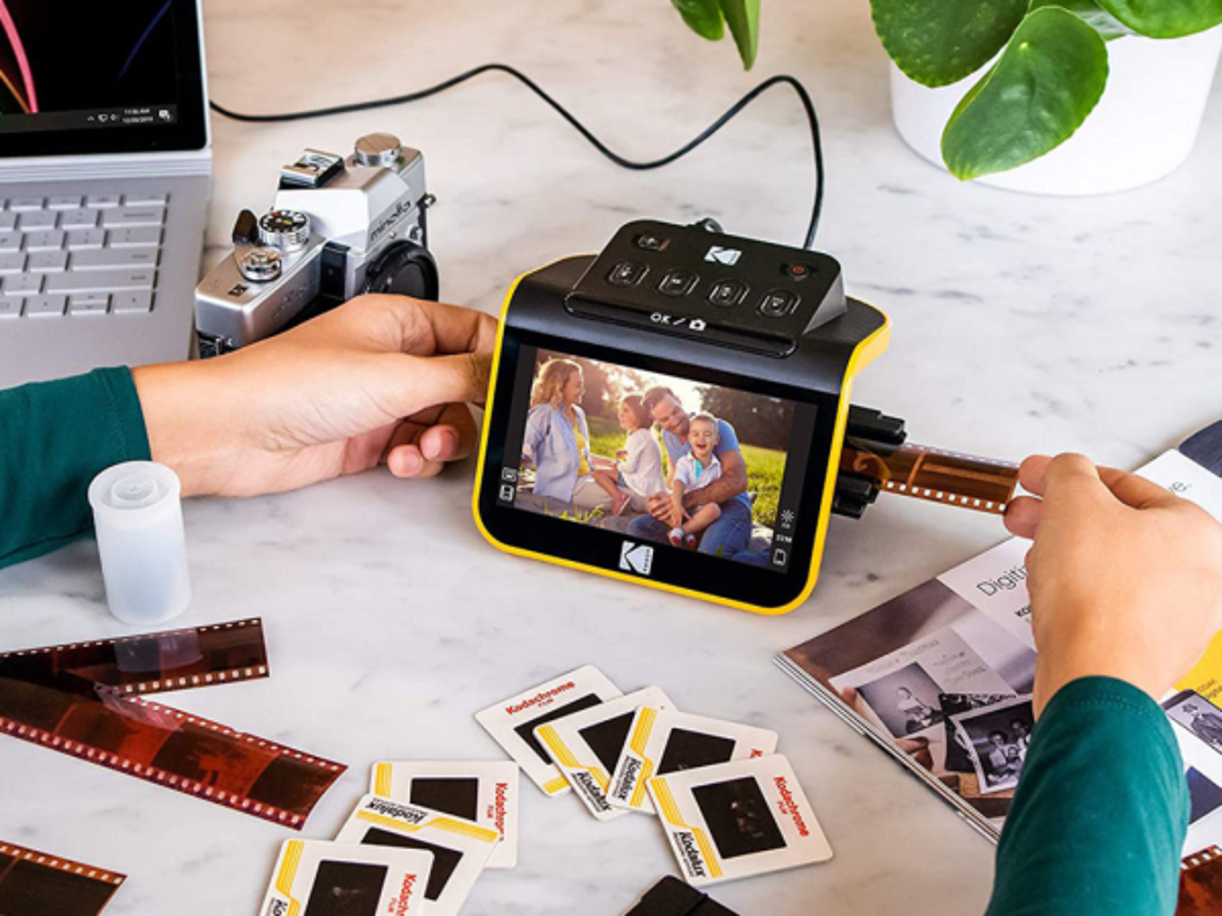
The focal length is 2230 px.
the screen bezel seen at (668,555) overall length (cm)	11.1
the white film canister overall length (cm)	5.1
the white film canister grasp width (cm)	2.7
